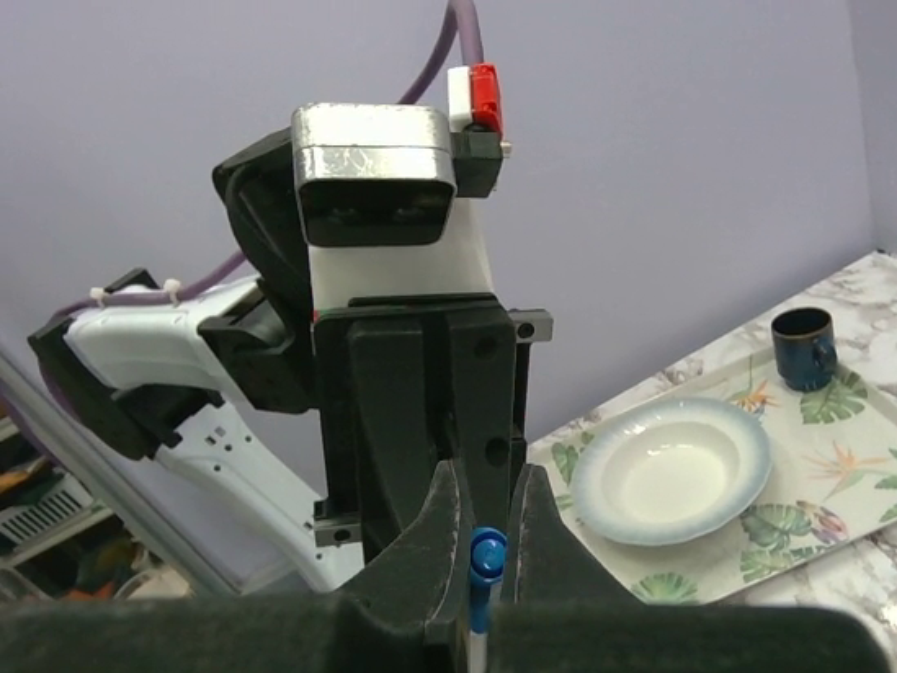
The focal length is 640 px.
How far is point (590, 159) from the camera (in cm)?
76.2
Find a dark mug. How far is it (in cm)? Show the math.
Position in the image: (804, 335)
Opposite edges: (799, 310), (811, 390)
Size in pixels = √((811 - 799)² + (390 - 310)²) = 81 px
Actual size ≈ 9.3 cm
Depth = focal length · actual size / size in pixels = 640 · 9.3 / 81 = 73.5 cm
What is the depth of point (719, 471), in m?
0.662
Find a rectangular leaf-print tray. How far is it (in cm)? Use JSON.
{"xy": [858, 464], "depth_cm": 62.5}
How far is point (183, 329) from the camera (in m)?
0.361
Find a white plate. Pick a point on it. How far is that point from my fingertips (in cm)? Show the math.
Where the fingertips would meet: pixel (500, 480), depth ≈ 14.9 cm
White plate: pixel (673, 469), depth ≈ 69.5 cm
Ahead = object depth - fingertip depth = 69.5 - 14.9 = 54.6 cm
Right of the fingertips ≈ 16.5 cm
Down from the fingertips ≈ 6.0 cm
Total distance = √(ahead² + right² + down²) = √(54.6² + 16.5² + 6.0²) = 57.4 cm
